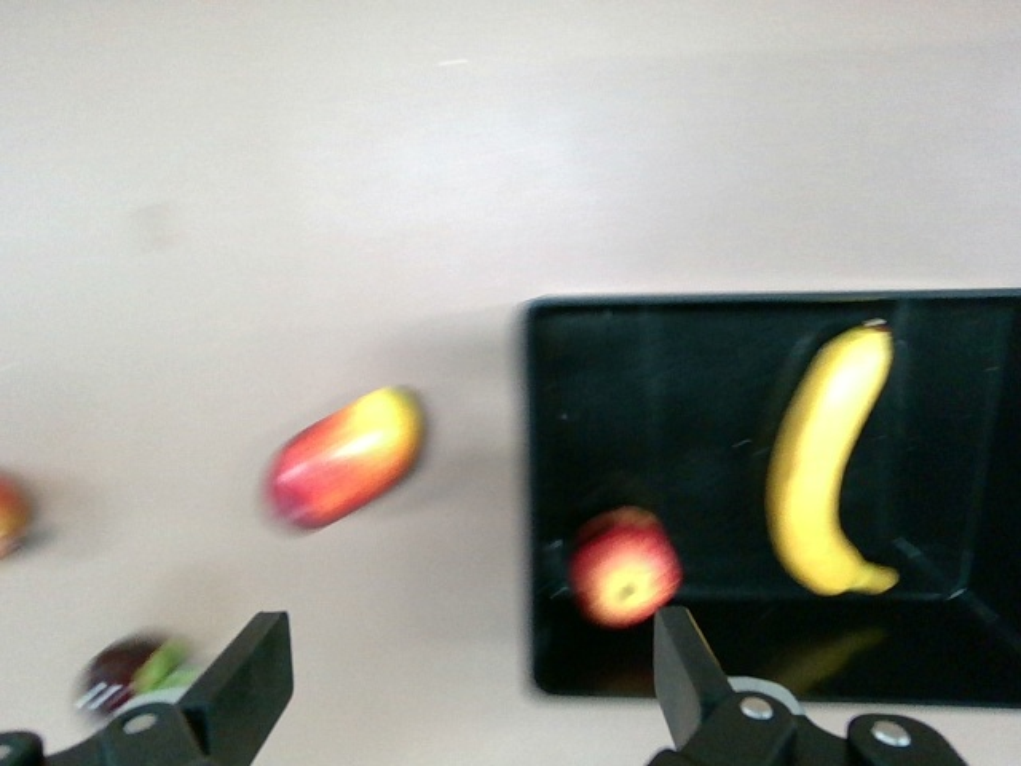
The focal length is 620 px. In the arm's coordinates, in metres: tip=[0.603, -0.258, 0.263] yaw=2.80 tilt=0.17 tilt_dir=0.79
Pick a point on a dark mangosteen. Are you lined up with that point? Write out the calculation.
Dark mangosteen: at (137, 672)
Going straight down, the gripper lands at: (526, 394)
Error right in the picture ≈ -0.292 m
Error up in the picture ≈ -0.209 m
Picture right, in the arm's axes = (cos(yaw), sin(yaw)) = (cos(2.80), sin(2.80)) = (-0.942, 0.335)
Picture up, in the arm's axes = (-sin(yaw), cos(yaw)) = (-0.335, -0.942)
Move = error right × picture right + error up × picture up = -0.292 × (-0.942, 0.335) + (-0.209) × (-0.335, -0.942) = (0.345, 0.099) m
Target = tip + move = (0.603, -0.258) + (0.345, 0.099) = (0.948, -0.159) m
Distance to move = √(0.345² + 0.099²) = 0.359 m
Lined up (within 0.02 m)? 0.359 ≥ 0.02, so no
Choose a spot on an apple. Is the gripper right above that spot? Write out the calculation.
Apple: at (626, 565)
Going straight down, the gripper lands at: (526, 394)
Error right in the picture ≈ 0.063 m
Error up in the picture ≈ -0.106 m
Picture right, in the arm's axes = (cos(yaw), sin(yaw)) = (cos(2.80), sin(2.80)) = (-0.942, 0.335)
Picture up, in the arm's axes = (-sin(yaw), cos(yaw)) = (-0.335, -0.942)
Move = error right × picture right + error up × picture up = 0.063 × (-0.942, 0.335) + (-0.106) × (-0.335, -0.942) = (-0.024, 0.121) m
Target = tip + move = (0.603, -0.258) + (-0.024, 0.121) = (0.579, -0.137) m
Distance to move = √((-0.024)² + 0.121²) = 0.123 m
Lined up (within 0.02 m)? 0.123 ≥ 0.02, so no
